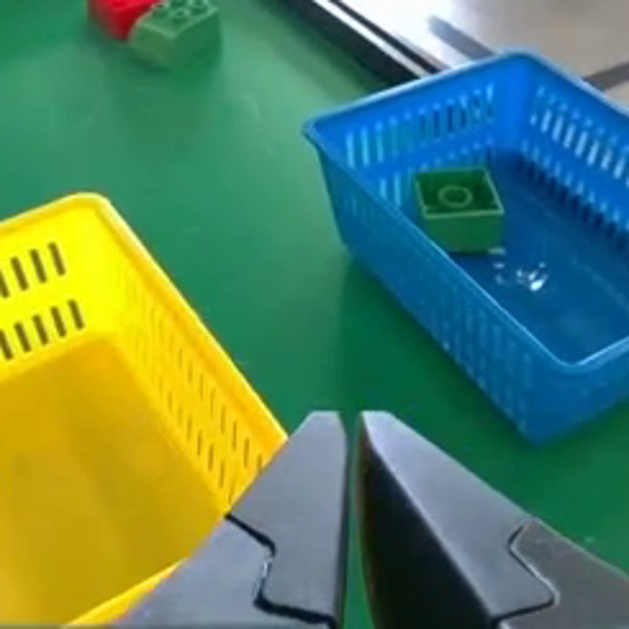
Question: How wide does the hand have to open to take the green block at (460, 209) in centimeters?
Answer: 3 centimetres

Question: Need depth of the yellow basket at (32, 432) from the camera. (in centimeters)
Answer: 29 centimetres

